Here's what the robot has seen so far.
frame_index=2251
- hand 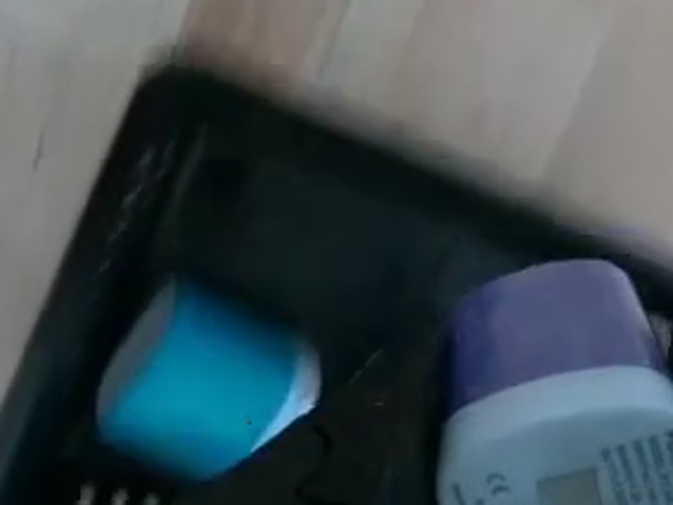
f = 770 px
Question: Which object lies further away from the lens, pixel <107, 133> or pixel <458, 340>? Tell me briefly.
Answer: Pixel <107, 133>, by depth.

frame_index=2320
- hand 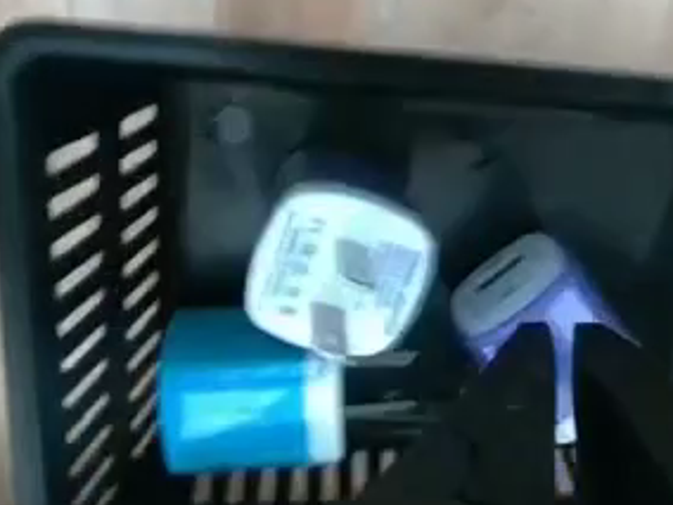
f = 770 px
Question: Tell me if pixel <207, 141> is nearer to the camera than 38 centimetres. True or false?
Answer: true

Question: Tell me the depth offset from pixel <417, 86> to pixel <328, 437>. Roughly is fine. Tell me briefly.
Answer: by 5 centimetres

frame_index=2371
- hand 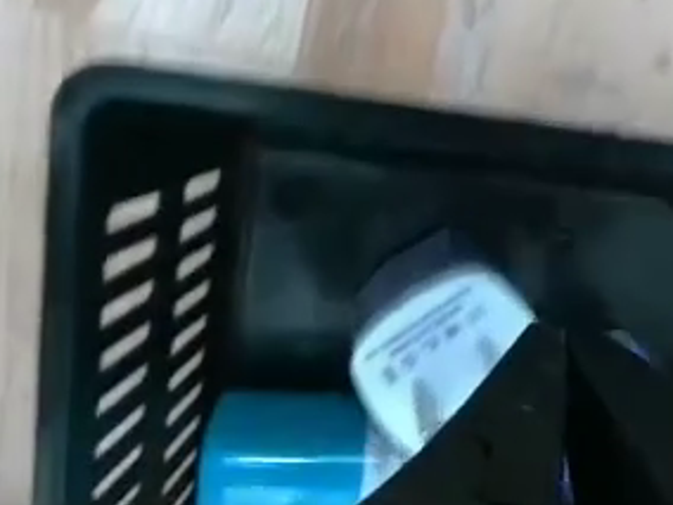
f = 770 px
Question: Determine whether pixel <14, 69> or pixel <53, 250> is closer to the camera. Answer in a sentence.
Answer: The closer one is pixel <53, 250>.

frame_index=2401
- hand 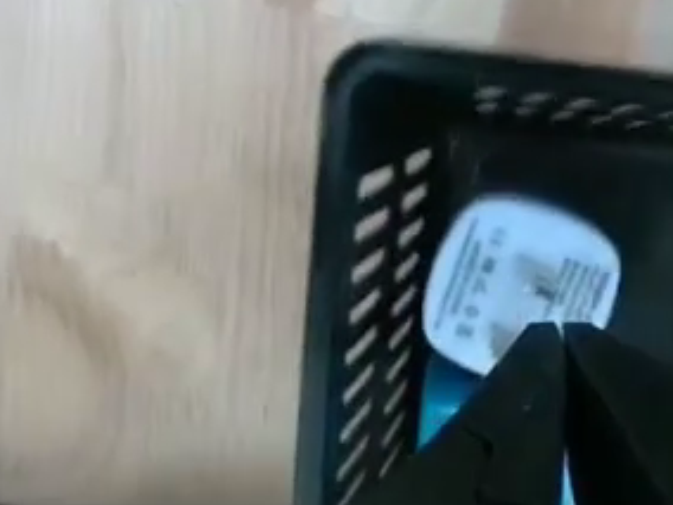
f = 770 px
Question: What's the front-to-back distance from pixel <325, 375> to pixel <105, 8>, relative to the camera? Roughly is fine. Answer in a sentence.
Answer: Pixel <105, 8> is 5 centimetres farther back.

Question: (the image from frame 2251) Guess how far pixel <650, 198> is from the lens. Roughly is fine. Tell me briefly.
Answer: Approximately 20 centimetres.

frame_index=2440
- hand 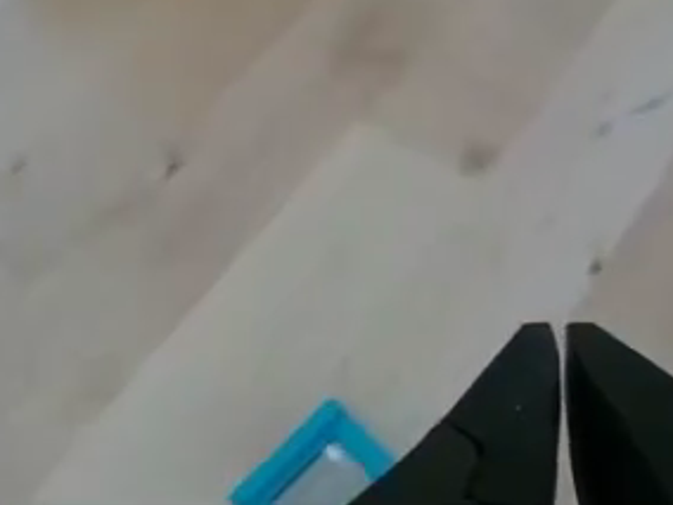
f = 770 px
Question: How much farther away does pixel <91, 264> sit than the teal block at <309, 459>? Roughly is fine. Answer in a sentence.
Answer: I'd say 5 centimetres.

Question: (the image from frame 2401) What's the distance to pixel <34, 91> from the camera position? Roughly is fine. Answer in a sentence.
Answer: The camera is 17 centimetres from pixel <34, 91>.

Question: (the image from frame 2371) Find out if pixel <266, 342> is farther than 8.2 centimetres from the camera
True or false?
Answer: true

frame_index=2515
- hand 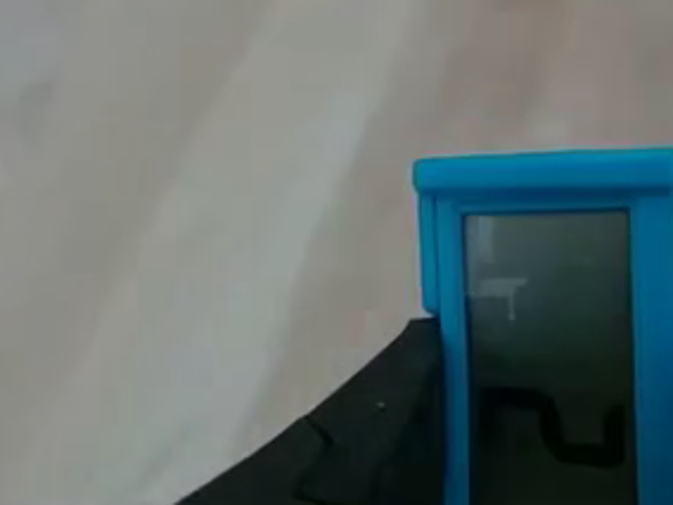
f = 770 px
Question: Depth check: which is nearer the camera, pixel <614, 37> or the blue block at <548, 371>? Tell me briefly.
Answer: Going with the blue block at <548, 371>.

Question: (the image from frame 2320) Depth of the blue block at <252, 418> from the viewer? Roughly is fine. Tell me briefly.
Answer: Looks like 16 centimetres.

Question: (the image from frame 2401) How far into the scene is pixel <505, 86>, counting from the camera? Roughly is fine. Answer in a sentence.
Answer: I'd estimate 10 centimetres.

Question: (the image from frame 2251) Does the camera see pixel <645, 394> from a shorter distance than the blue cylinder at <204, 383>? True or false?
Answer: true

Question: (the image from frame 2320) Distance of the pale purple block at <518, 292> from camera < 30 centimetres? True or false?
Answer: true

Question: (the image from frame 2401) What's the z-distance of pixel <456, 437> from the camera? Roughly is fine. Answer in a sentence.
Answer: Pixel <456, 437> sits about 7 centimetres away.

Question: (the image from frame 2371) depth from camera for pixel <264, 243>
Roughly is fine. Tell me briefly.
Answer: Looks like 16 centimetres.

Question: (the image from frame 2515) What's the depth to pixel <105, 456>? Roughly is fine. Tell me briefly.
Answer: About 19 centimetres from the camera.

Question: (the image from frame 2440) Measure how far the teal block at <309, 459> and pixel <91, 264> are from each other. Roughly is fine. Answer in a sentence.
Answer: My estimate is 10 centimetres.

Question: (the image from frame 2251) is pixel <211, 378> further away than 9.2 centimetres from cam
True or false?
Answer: true

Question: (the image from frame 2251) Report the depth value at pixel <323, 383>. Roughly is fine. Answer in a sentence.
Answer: Its depth is about 19 centimetres.

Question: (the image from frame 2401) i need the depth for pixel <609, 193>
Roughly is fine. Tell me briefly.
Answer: Roughly 15 centimetres from the viewpoint.

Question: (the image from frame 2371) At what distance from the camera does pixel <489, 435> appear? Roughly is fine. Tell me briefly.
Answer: Roughly 7 centimetres from the viewpoint.

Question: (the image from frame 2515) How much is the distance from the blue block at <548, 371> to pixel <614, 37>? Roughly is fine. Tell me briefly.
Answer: Somewhere around 18 centimetres.

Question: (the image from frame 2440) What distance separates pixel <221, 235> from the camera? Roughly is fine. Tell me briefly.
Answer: 25 centimetres or so.

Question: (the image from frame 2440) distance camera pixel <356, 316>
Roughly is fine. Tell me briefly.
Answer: Around 23 centimetres.

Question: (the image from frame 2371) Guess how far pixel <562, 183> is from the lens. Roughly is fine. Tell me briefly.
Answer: 15 centimetres from the camera.

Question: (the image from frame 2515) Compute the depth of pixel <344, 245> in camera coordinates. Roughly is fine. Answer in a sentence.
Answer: I'd say 21 centimetres.

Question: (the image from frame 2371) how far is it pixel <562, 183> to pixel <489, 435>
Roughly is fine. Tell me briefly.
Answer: 9 centimetres or so.

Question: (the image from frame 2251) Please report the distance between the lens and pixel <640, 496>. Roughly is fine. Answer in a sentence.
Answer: Pixel <640, 496> sits about 8 centimetres away.

